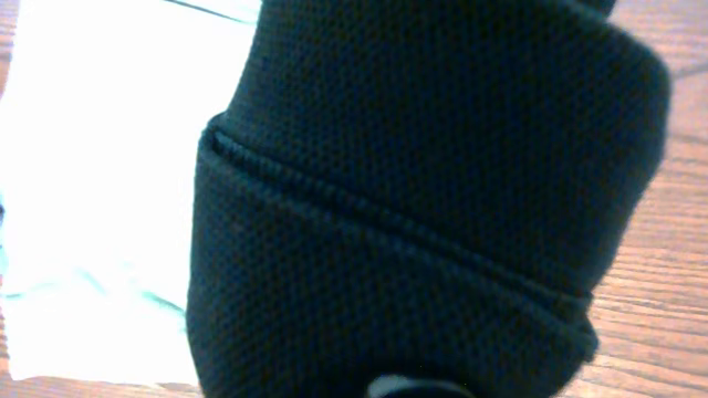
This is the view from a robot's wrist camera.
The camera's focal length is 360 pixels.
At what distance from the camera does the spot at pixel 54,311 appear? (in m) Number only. 0.243
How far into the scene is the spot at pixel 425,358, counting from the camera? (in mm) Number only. 57
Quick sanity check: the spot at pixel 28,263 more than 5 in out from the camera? Yes.
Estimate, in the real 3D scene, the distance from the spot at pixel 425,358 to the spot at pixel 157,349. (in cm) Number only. 24.8
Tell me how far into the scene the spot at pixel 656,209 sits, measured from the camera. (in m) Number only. 0.268
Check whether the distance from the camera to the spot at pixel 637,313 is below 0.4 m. Yes.
